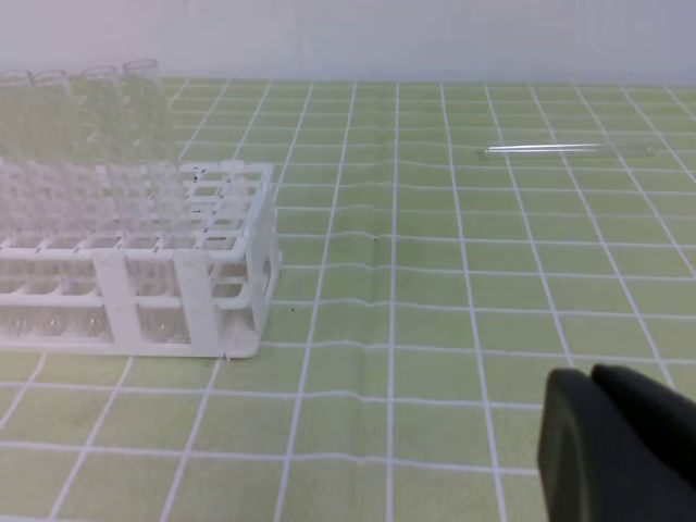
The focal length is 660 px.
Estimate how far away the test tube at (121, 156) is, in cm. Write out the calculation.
Physical size ≈ 1.5 cm
Opposite edges: (104, 161), (136, 153)
Apparent size = √((136 - 104)² + (161 - 153)²) = 33 px
Distance from the camera = focal length × physical size / apparent size = 660 × 1.5 / 33 = 30.0 cm
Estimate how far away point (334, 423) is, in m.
0.320
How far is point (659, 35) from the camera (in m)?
0.720
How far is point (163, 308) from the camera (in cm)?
34.0
